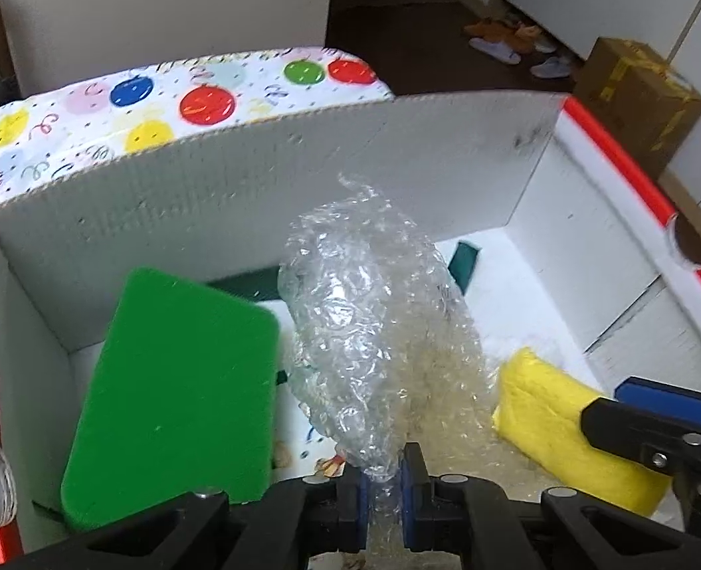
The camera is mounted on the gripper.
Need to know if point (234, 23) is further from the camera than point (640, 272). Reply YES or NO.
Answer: YES
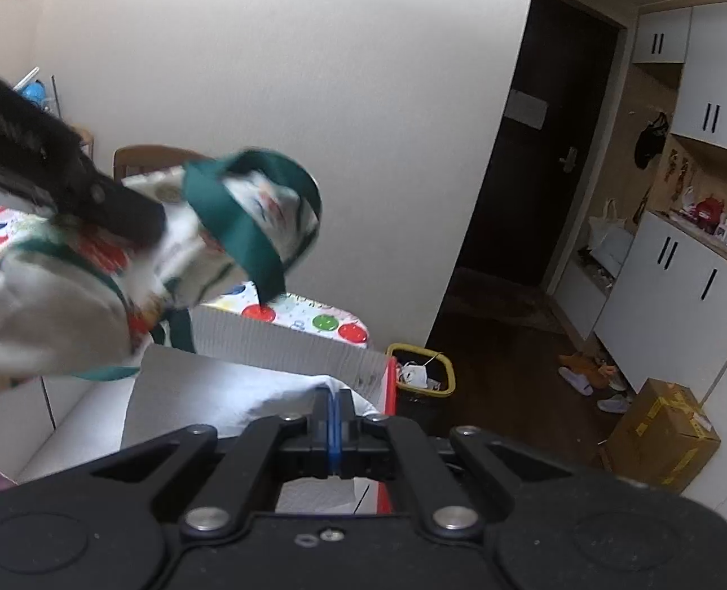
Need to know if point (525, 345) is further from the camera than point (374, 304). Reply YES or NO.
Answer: YES
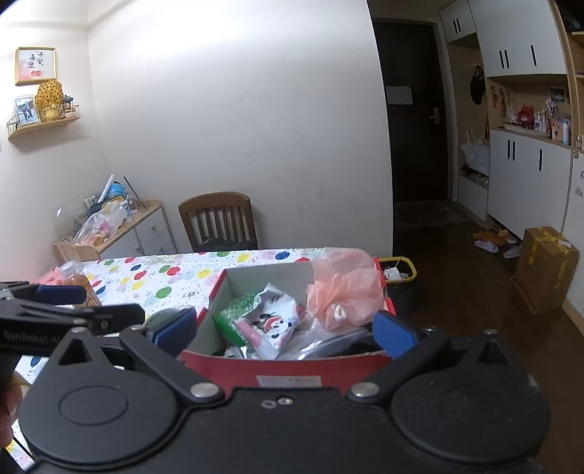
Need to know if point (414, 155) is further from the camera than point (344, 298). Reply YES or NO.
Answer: YES
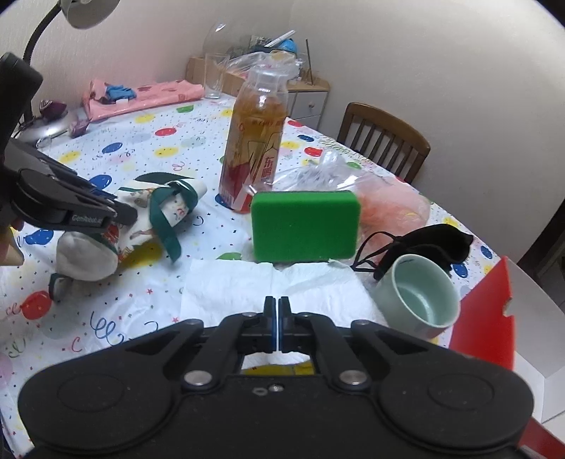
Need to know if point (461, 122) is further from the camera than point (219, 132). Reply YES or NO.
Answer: YES
